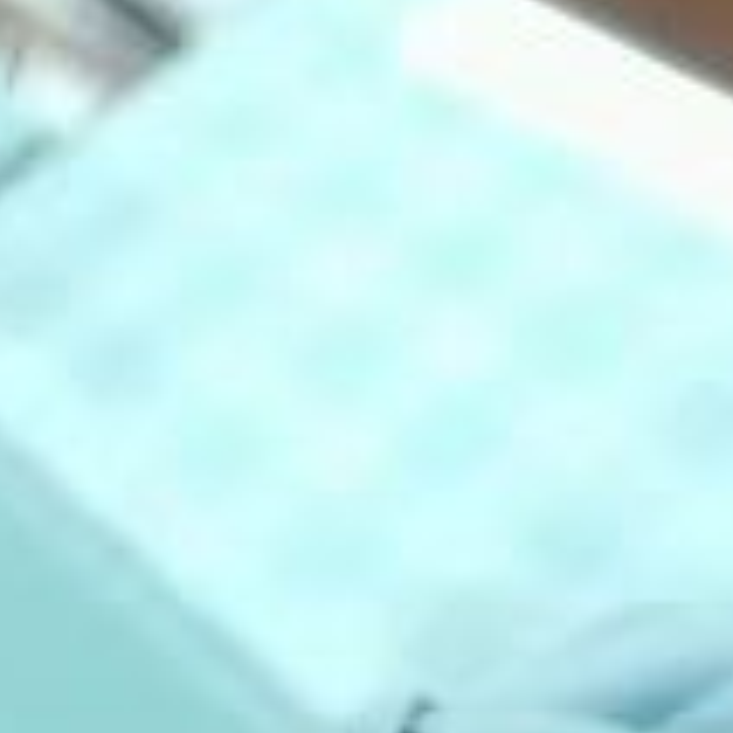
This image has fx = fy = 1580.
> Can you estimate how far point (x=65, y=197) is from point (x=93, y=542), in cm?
21.2
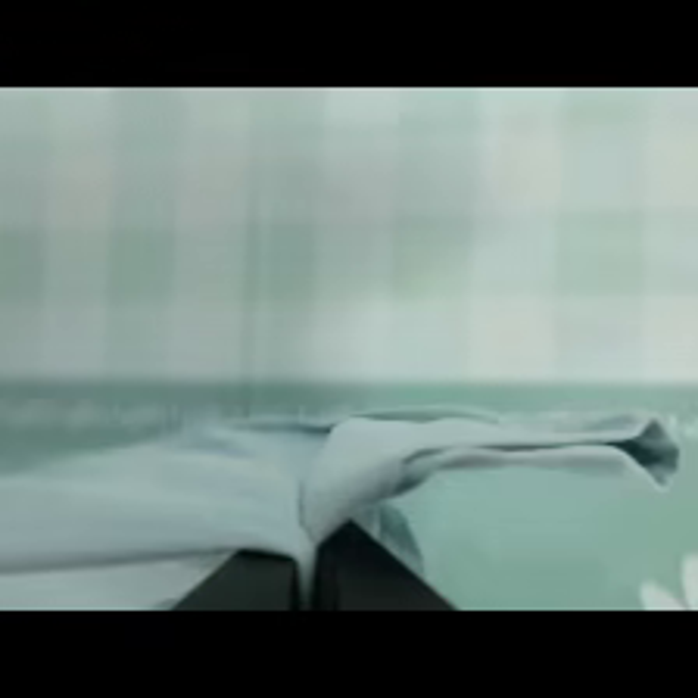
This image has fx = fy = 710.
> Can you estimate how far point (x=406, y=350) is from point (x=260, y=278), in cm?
8.7
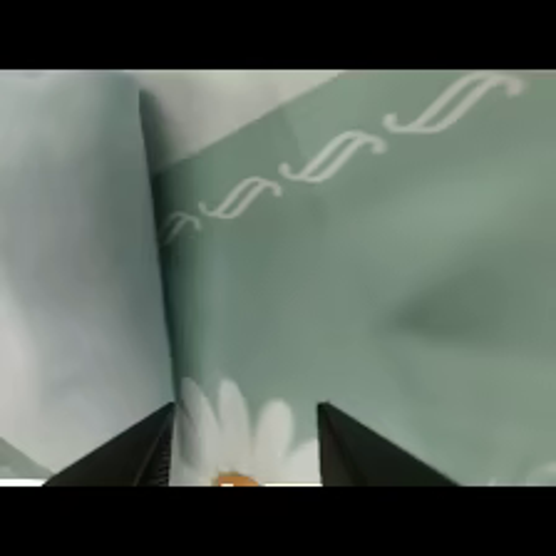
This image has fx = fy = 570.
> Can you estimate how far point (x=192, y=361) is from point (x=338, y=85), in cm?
12.2
